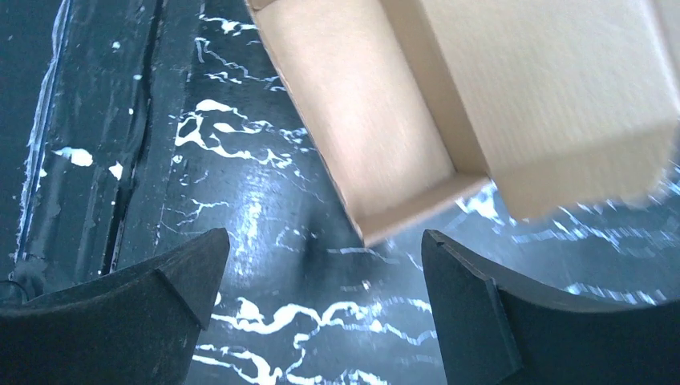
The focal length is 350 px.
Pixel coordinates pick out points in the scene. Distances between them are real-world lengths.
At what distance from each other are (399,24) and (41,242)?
1.029 ft

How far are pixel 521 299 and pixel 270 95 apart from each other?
0.778ft

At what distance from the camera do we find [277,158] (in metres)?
0.27

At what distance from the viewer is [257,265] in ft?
0.86

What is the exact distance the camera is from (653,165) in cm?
15.3

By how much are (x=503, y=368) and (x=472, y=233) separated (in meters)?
0.20

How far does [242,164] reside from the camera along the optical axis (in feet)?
0.87

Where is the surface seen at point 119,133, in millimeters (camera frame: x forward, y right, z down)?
(268, -173, -49)

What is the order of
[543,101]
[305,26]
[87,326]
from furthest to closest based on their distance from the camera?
[305,26] > [543,101] > [87,326]

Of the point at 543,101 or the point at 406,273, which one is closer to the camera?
the point at 543,101

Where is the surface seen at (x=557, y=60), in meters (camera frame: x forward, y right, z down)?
(0.162, 0.102, -0.064)

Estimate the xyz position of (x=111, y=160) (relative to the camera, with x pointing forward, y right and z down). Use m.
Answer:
(0.268, -0.178, -0.027)

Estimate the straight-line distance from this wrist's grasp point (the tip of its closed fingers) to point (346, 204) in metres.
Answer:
0.11

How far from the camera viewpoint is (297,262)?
0.26 metres

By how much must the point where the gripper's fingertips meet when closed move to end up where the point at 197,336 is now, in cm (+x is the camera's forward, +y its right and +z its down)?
(-3.5, -4.0, 2.9)

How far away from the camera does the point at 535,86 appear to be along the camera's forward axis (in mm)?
168

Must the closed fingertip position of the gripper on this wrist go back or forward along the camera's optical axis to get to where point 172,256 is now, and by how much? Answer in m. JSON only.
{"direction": "back", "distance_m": 0.042}

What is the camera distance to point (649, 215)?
10.51 inches

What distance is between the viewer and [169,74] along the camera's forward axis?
27.0 centimetres

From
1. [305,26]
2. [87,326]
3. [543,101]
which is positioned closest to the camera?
[87,326]

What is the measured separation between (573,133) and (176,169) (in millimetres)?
257

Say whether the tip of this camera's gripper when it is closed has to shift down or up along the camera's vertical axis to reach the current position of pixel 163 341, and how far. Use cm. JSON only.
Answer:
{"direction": "down", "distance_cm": 2.1}

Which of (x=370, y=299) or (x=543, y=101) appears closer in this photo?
(x=543, y=101)

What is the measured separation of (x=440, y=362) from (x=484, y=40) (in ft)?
0.73

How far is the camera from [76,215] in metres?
0.27

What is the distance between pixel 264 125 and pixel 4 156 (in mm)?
198
